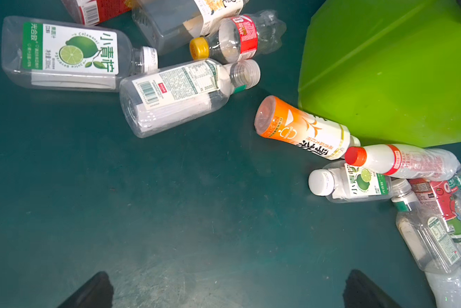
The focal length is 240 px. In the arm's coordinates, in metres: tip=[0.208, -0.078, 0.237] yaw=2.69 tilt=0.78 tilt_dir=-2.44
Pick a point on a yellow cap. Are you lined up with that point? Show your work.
Yellow cap: at (197, 44)
Spot straight below the gripper: (156, 228)
Offset right in the image ≈ 0.034 m
Offset up in the image ≈ 0.225 m
Image right, in the arm's axes = (cos(yaw), sin(yaw)) = (cos(2.69), sin(2.69)) = (-0.900, 0.436)
Image up, in the arm's axes = (-sin(yaw), cos(yaw)) = (-0.436, -0.900)
Move = offset right · image right + offset up · image up = 0.034 · (-0.900, 0.436) + 0.225 · (-0.436, -0.900) = (-0.129, -0.188) m
Goal = tip + move = (0.208, -0.078) + (-0.129, -0.188) = (0.079, -0.266) m
Distance to move = √((-0.129)² + (-0.188)²) = 0.228 m
Lined up (within 0.02 m)? 0.228 ≥ 0.02, so no
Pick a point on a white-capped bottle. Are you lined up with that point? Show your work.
White-capped bottle: at (165, 97)
Spot straight below the gripper: (156, 228)
Offset right in the image ≈ -0.007 m (as if seen from straight overhead; perspective puts the point's pixel right of the landing spot)
Offset up in the image ≈ 0.136 m
Image right, in the arm's axes = (cos(yaw), sin(yaw)) = (cos(2.69), sin(2.69)) = (-0.900, 0.436)
Image up, in the arm's axes = (-sin(yaw), cos(yaw)) = (-0.436, -0.900)
Move = offset right · image right + offset up · image up = -0.007 · (-0.900, 0.436) + 0.136 · (-0.436, -0.900) = (-0.053, -0.125) m
Goal = tip + move = (0.208, -0.078) + (-0.053, -0.125) = (0.155, -0.203) m
Distance to move = √((-0.053)² + (-0.125)²) = 0.136 m
Lined up (within 0.02 m)? 0.136 ≥ 0.02, so no
